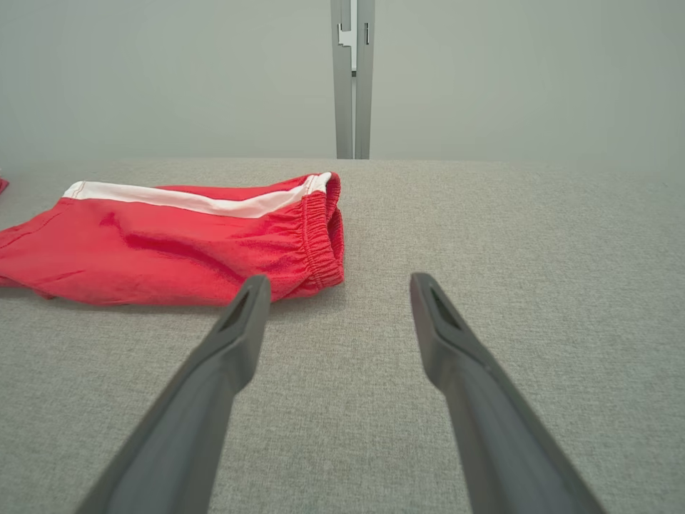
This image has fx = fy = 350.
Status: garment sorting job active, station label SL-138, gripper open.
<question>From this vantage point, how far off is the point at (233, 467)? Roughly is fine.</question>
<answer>0.18 m.</answer>
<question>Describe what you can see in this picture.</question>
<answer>A red piece of clothing with a white stripe and a gathered elastic edge lies on a grey fabric-like surface in front of a pale panel, with two grey gripper fingers in the foreground.</answer>
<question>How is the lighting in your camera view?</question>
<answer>Bright, soft and even.</answer>
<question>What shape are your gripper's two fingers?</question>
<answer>They are long and narrow, tapering toward rounded tips.</answer>
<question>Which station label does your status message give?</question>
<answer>The station label is SL-138.</answer>
